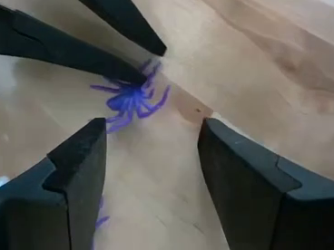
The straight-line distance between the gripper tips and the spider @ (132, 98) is 0.019 meters.
